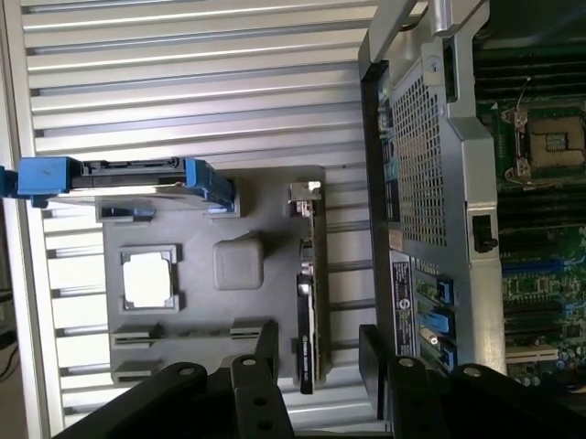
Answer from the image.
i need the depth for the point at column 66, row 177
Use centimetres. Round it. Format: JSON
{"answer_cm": 19}
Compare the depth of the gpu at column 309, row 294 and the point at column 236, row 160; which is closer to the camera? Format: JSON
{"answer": "gpu at column 309, row 294"}
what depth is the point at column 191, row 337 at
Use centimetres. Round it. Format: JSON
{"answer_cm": 34}
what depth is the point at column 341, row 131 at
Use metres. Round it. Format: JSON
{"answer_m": 0.36}
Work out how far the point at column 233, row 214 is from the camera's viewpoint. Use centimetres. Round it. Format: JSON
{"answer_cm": 32}
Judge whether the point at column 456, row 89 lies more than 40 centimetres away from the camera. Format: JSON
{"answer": false}
